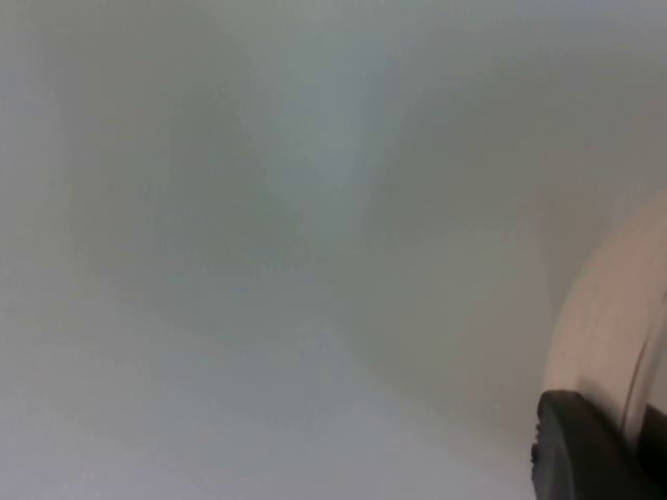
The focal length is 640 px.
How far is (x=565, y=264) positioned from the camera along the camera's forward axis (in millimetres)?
209

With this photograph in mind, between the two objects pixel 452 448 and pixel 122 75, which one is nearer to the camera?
pixel 122 75

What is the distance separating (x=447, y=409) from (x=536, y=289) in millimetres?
49

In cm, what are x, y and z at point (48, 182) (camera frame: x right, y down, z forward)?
(-8.6, -2.3, 19.2)

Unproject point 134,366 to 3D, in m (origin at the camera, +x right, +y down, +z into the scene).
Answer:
(-0.064, 0.033, 0.202)

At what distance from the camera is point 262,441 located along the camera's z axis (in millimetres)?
208

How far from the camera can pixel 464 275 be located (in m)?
0.207

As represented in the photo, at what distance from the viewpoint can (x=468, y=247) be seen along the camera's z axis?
206 millimetres

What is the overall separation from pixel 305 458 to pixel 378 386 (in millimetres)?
34

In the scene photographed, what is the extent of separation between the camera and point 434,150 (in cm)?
20.1

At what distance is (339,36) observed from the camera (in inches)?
7.50

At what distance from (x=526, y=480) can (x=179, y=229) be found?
14.2 cm

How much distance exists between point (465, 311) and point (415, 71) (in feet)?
0.255

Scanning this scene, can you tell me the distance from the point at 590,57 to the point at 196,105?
0.402 ft

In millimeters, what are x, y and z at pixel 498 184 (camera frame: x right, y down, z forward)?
(51, -24, 204)

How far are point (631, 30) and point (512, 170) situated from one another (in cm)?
5.6

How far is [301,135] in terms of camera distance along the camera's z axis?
196 millimetres

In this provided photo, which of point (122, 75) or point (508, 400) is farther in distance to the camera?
point (508, 400)

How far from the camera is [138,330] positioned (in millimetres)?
200

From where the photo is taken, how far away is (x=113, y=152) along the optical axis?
0.193m
